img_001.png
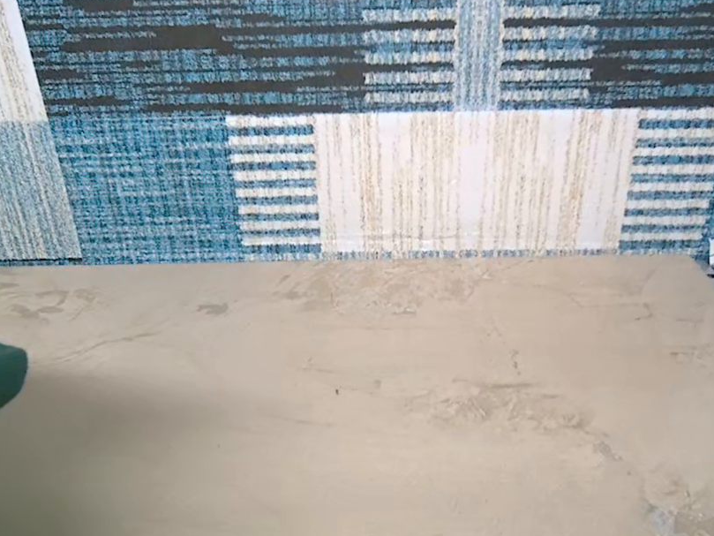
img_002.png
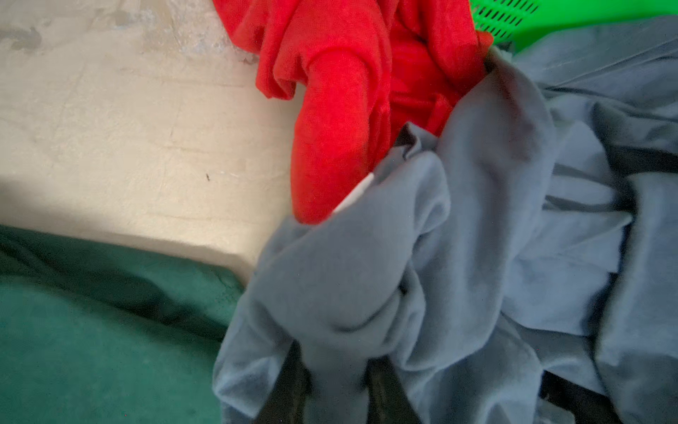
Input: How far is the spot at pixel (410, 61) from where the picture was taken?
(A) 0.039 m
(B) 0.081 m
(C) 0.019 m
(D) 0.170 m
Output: D
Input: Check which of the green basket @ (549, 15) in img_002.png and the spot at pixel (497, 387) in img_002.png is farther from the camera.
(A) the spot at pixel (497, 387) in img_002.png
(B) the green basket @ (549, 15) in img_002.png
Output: B
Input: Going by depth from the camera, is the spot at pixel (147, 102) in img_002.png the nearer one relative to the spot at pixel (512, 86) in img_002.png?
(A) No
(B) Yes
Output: A
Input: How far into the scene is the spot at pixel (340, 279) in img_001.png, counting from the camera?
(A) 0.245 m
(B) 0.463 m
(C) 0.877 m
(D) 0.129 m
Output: B
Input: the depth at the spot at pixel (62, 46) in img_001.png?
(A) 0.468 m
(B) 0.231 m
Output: A
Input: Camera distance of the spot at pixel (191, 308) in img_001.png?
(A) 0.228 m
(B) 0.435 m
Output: B
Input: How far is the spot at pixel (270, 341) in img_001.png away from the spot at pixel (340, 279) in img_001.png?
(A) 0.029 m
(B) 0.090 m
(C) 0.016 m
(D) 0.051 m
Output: B
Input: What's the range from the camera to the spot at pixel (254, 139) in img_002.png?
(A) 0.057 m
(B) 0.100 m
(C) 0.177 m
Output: C
